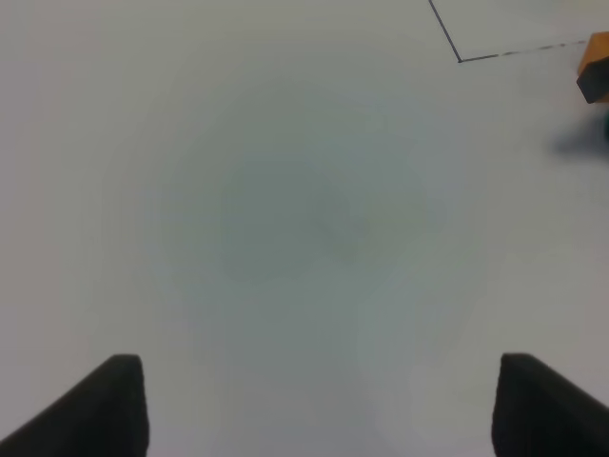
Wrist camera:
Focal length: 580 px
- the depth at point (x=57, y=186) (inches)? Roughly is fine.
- approx. 18 inches
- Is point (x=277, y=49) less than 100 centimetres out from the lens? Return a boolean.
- true
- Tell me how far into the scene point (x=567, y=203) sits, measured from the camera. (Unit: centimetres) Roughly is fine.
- approx. 42 centimetres
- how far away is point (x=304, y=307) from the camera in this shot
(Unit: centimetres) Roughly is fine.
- approx. 38 centimetres
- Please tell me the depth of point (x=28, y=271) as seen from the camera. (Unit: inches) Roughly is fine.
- approx. 16 inches
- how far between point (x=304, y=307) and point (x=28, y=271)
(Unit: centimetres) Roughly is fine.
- approx. 20 centimetres
